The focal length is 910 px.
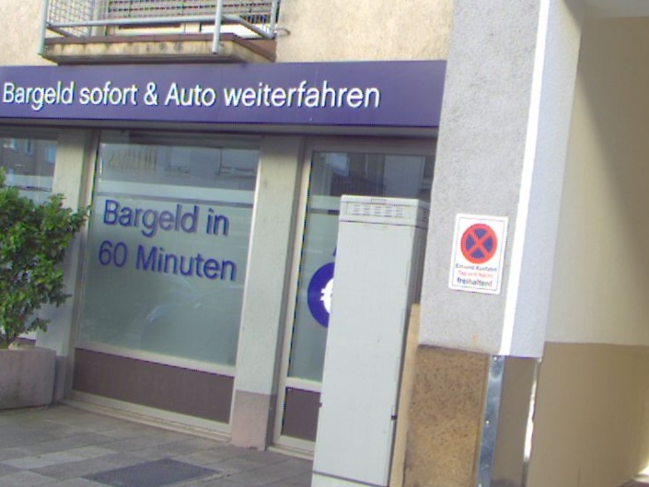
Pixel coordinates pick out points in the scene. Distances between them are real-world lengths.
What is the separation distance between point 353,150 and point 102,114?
7.01 ft

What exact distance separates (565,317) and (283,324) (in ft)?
7.96

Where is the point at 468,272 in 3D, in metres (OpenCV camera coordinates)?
(0.79, 0.16, 4.94)

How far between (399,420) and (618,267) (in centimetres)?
266

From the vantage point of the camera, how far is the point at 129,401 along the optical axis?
7.93m

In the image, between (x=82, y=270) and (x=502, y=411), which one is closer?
(x=502, y=411)

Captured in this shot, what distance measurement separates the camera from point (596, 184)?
6.10 meters

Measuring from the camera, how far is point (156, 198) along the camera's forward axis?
859cm

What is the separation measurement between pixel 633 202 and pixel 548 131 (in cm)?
260

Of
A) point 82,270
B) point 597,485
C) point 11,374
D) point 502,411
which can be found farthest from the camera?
point 82,270

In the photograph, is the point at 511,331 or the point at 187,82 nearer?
the point at 511,331

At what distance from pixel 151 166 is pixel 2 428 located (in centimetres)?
301

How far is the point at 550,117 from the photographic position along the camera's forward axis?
16.1ft

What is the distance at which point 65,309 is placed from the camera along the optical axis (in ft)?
27.3

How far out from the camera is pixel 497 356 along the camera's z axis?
15.8ft

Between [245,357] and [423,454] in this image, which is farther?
[245,357]

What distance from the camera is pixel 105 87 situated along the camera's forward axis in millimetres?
7648

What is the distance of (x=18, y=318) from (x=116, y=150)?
178cm

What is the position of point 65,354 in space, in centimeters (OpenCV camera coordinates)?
(-234, 98, 829)

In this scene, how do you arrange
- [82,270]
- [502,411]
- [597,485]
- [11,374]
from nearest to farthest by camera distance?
1. [502,411]
2. [597,485]
3. [11,374]
4. [82,270]

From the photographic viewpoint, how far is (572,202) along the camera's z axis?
558cm

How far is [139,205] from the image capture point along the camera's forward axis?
8980 millimetres

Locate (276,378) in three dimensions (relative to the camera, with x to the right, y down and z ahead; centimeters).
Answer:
(-38, 103, 717)
